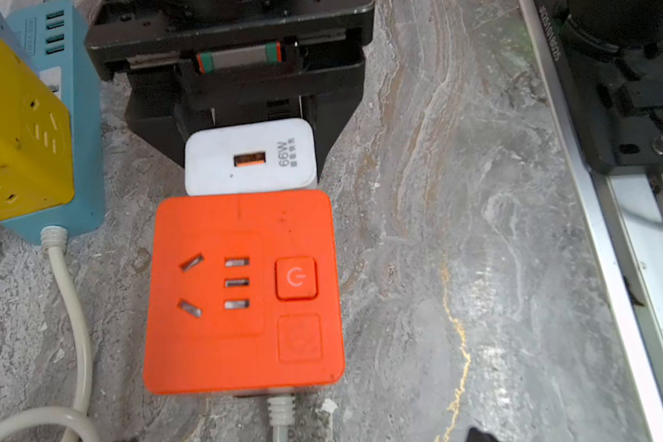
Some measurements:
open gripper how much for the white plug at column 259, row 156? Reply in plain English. Probably around 2.6cm.
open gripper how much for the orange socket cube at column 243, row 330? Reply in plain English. Probably around 6.4cm.
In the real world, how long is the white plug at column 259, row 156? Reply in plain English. I'd guess 5.0cm.
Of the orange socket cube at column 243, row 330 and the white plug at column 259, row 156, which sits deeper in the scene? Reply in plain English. Looks like the white plug.
